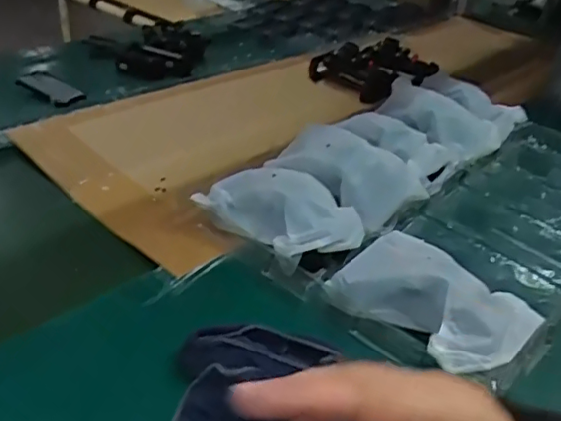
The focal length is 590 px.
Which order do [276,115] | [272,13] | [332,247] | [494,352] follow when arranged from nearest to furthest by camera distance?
[494,352]
[332,247]
[276,115]
[272,13]

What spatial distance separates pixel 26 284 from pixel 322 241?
0.880ft

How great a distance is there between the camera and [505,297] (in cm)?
52.3

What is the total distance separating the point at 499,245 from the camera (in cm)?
62.5

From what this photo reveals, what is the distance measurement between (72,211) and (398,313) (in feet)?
1.198

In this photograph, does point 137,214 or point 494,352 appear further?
point 137,214

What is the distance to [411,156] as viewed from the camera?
703 mm

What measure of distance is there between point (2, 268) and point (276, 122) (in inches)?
15.53

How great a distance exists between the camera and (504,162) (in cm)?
79.7

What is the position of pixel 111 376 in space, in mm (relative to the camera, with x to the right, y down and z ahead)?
(-135, 133, 475)

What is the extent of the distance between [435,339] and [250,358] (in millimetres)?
146

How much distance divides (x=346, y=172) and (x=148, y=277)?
226mm

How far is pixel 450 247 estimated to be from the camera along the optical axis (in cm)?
63.4

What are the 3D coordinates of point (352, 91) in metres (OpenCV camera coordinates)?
(0.116, -0.190, 0.951)

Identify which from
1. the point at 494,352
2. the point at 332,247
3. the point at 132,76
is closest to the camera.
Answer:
the point at 494,352

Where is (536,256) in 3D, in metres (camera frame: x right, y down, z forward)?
(0.266, 0.048, 0.616)

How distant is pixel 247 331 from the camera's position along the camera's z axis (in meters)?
0.476

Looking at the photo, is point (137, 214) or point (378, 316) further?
point (137, 214)

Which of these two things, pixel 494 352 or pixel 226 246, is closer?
pixel 494 352

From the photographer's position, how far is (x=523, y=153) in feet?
2.778

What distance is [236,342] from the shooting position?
0.461m

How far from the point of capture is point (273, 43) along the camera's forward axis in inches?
41.02

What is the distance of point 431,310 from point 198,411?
20.3 cm
